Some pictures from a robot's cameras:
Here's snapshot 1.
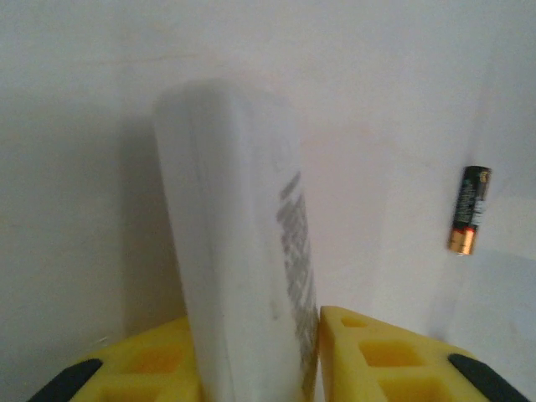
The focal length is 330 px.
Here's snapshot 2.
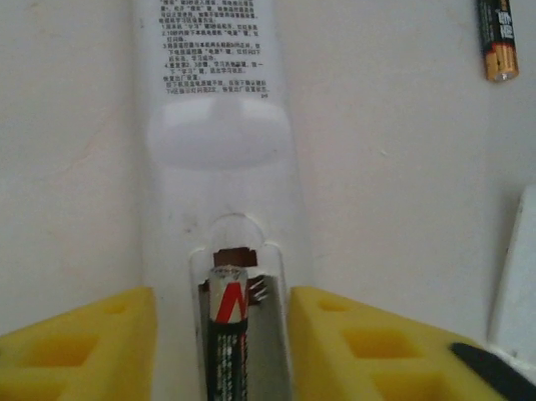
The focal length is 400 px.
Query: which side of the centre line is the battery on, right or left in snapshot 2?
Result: Right
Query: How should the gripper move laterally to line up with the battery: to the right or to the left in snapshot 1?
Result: Right
